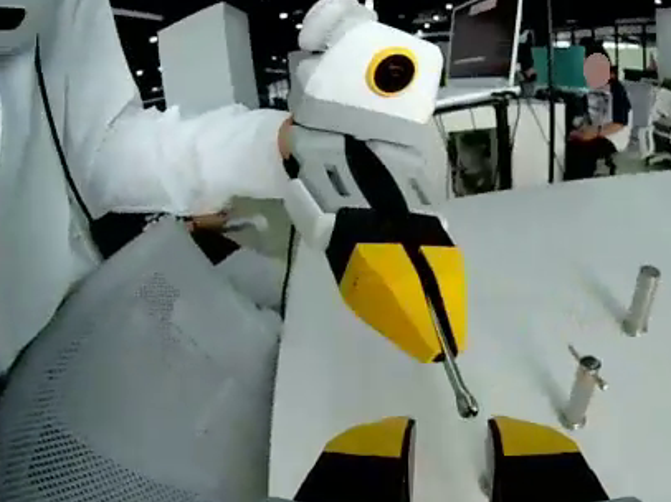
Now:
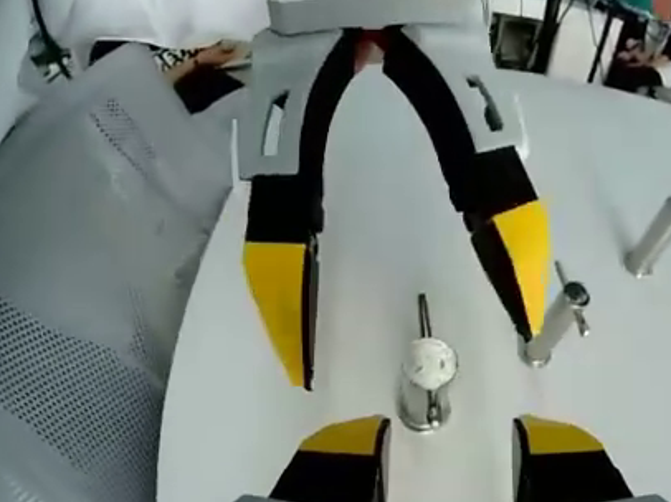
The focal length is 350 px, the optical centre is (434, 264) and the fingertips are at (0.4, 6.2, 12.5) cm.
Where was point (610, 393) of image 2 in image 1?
[641, 430]
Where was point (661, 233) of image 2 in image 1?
[645, 297]
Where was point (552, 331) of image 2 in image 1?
[581, 397]
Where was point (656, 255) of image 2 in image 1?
[647, 314]
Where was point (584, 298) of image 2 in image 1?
[596, 364]
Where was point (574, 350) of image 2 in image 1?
[602, 409]
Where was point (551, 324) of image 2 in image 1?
[577, 392]
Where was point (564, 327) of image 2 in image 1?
[589, 392]
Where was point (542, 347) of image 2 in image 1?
[577, 412]
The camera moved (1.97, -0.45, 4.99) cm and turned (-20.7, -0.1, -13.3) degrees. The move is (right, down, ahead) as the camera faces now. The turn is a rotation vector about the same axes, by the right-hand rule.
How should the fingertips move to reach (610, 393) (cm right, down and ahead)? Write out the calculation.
In image 1: (641, 430)
Lens distortion: too large to triangulate
Depth: about 17.6 cm
Right of the camera: about 10.3 cm
Down from the camera: about 7.6 cm
Offset = (right, down, depth) - fingertips = (10.3, 7.6, 17.6) - (0.4, 6.2, 12.5) = (9.9, 1.4, 5.1) cm
If I closed now, would that point be between the fingertips? no
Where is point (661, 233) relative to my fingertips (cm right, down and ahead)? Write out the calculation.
In image 1: (645, 297)
Lens distortion: too large to triangulate
Depth: about 20.4 cm
Right of the camera: about 15.6 cm
Down from the camera: about -2.1 cm
Offset = (right, down, depth) - fingertips = (15.6, -2.1, 20.4) - (0.4, 6.2, 12.5) = (15.2, -8.3, 7.9) cm
If I closed now, would that point be between the fingertips? no
